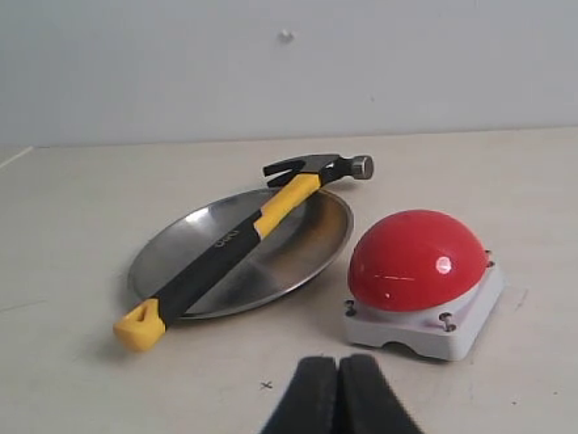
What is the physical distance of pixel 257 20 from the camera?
75.3 centimetres

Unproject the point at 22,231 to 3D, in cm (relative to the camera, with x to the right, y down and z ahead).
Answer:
(-30.5, 1.7, 77.1)

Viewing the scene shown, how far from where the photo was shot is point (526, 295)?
0.437 m

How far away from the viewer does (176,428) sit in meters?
0.421

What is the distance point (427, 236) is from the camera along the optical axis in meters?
0.402

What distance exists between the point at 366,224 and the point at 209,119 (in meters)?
0.362

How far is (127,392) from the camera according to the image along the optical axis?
46.7cm

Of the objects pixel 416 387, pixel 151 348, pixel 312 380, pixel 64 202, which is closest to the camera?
pixel 312 380

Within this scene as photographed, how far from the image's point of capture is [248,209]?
0.646 metres

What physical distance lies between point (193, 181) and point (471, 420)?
0.495 m

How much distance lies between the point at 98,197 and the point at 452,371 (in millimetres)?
541

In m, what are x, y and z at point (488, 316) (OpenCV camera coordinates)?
(0.135, 0.067, 0.429)

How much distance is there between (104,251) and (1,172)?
40.4 centimetres

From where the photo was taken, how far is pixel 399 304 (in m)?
0.394

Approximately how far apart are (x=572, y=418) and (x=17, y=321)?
0.467 metres

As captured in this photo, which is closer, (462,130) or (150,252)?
(150,252)

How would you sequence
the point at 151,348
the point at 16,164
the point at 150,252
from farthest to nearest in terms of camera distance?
the point at 16,164 > the point at 150,252 > the point at 151,348

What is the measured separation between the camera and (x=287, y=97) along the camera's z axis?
2.597ft

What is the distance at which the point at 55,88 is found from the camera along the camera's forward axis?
3.182ft

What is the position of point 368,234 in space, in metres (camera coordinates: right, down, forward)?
(0.054, 0.011, 0.432)

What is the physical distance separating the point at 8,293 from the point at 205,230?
197 millimetres

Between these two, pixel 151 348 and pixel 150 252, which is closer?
pixel 151 348

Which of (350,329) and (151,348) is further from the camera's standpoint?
(151,348)
